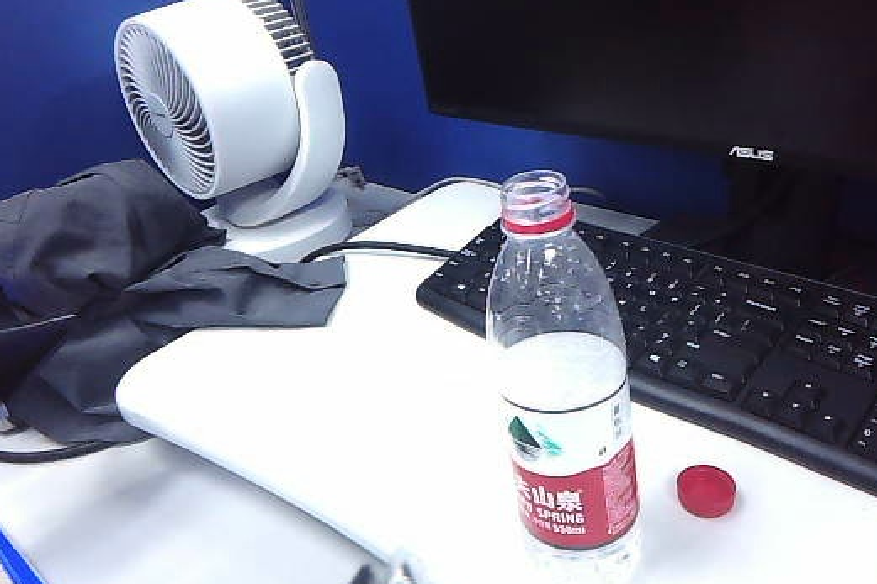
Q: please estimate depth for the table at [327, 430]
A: Close to 0.550 meters.
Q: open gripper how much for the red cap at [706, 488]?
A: 0.032 meters
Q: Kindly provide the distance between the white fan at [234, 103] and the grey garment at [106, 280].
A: I'd say 0.203 meters.
